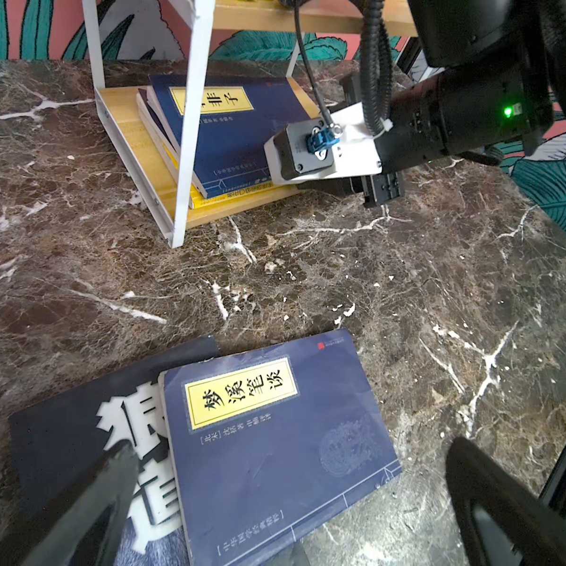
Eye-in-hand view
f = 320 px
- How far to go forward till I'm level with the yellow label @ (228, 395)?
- 0.124 metres or so.
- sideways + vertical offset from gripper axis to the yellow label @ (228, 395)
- Shift 0.046 metres left and 0.107 metres down.
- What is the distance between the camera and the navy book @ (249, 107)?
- 0.368 metres from the camera.
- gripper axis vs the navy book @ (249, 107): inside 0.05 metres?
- nope
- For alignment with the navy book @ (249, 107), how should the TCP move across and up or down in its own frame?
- It's 0.040 metres left and 0.083 metres up in the gripper's frame.
